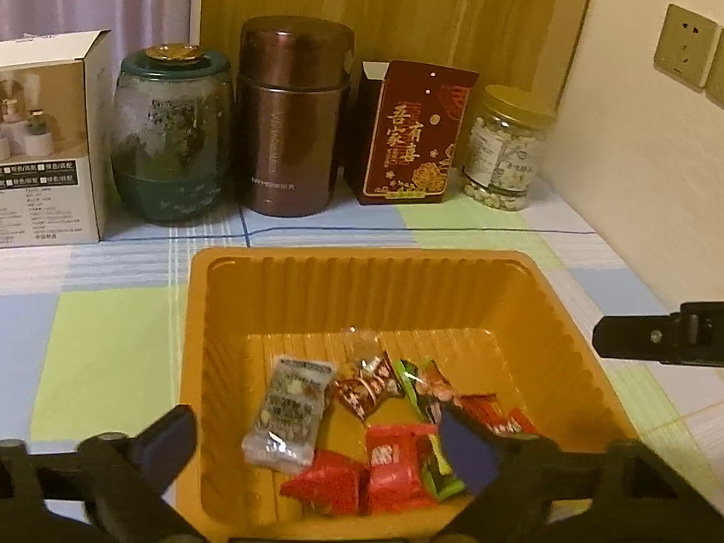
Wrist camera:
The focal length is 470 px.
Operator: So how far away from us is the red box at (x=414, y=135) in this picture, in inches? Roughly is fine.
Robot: 18 inches
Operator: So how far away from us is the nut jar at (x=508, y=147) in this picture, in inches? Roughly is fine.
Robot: 20 inches
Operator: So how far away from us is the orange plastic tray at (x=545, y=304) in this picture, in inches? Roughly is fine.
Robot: 13 inches
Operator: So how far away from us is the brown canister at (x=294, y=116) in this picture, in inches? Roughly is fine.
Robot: 16 inches
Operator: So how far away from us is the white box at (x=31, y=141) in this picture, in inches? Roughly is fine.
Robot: 13 inches
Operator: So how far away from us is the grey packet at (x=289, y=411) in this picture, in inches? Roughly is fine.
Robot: 11 inches
